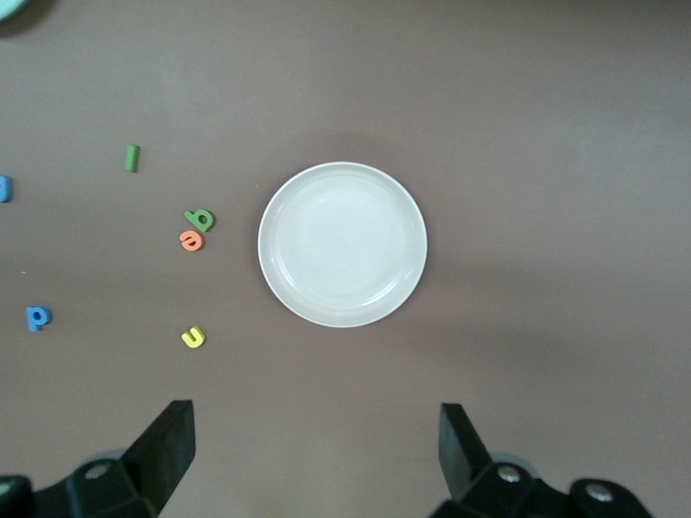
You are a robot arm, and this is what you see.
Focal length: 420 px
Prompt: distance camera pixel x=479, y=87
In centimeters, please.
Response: approx. 47 cm

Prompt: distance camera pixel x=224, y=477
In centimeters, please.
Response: approx. 60 cm

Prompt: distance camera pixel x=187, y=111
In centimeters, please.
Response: approx. 49 cm

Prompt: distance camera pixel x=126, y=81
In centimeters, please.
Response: approx. 48 cm

